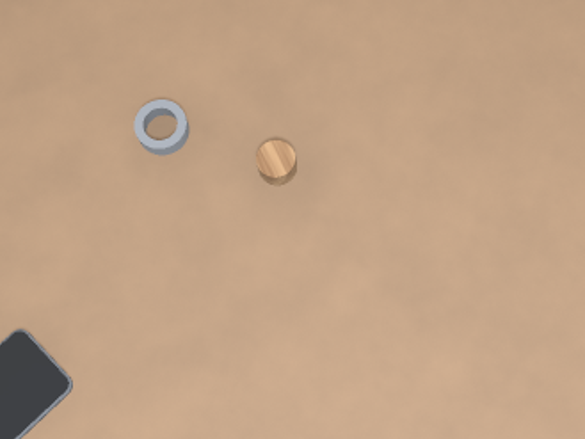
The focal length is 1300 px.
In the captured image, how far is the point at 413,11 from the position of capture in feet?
4.093

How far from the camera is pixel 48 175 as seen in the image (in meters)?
1.228

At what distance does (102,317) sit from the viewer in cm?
118.7

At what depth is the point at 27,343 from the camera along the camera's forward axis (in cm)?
117.7

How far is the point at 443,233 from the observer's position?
1185 mm
